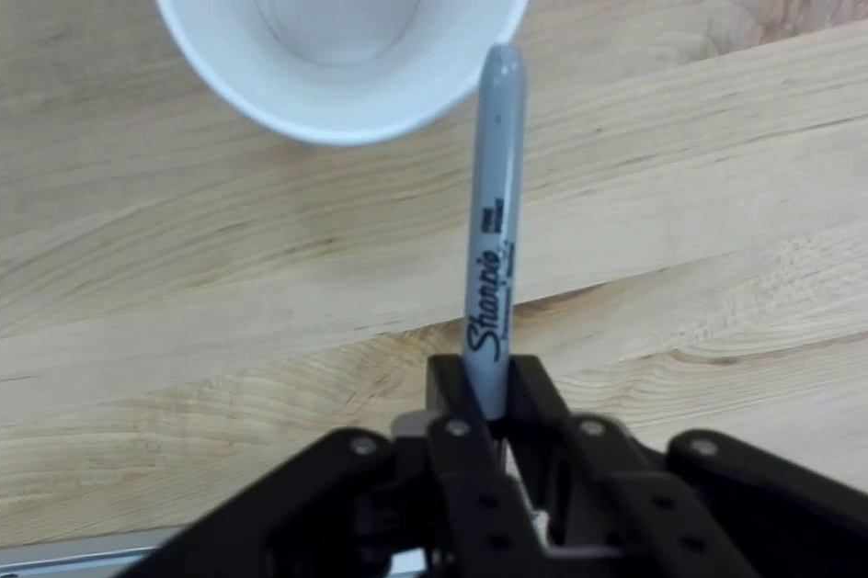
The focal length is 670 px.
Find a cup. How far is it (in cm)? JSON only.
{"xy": [322, 51], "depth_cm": 25.2}
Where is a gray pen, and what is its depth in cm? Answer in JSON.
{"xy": [502, 79], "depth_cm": 14.7}
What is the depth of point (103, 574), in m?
0.341
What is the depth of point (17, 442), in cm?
31.8
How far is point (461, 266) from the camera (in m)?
0.297
